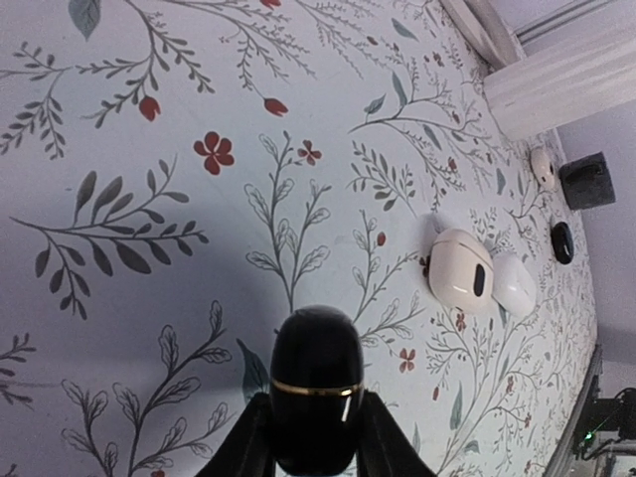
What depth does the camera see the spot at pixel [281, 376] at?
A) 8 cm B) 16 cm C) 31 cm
A
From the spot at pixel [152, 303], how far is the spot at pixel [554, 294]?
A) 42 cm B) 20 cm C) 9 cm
A
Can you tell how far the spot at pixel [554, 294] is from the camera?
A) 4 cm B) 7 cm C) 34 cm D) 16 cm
C
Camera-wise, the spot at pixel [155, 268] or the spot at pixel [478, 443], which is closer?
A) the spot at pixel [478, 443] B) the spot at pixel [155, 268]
B
